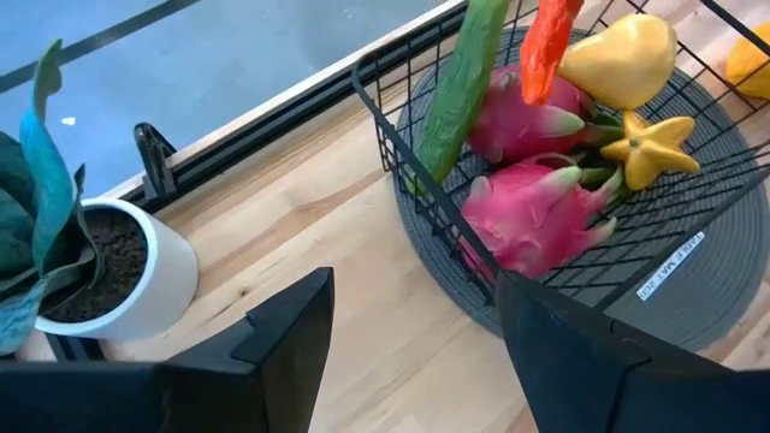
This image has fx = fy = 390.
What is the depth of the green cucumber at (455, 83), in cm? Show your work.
Physical size ≈ 3.7 cm
Edges: (440, 77), (484, 96)
Size in pixels = √((484 − 440)² + (96 − 77)²) = 48 px
Distance from the camera = focal length × physical size ÷ size in pixels = 390 × 3.7 ÷ 48 = 30.1 cm
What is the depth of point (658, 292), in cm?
35.0
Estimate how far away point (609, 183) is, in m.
0.33
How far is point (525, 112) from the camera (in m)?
0.32
